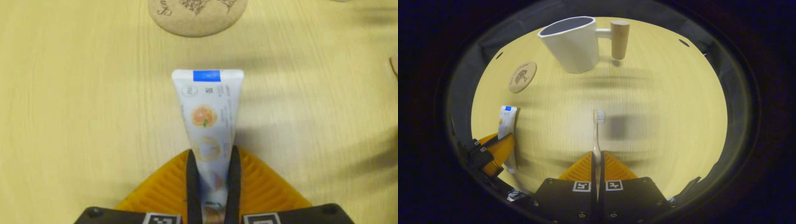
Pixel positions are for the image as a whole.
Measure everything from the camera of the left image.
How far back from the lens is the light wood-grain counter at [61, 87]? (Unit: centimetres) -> Around 18 centimetres.
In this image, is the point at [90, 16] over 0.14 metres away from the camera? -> Yes.
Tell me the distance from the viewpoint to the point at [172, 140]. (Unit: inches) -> Around 7 inches.
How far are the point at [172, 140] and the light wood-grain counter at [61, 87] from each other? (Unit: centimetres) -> Around 12 centimetres.
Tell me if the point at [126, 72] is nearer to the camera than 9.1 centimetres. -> No.
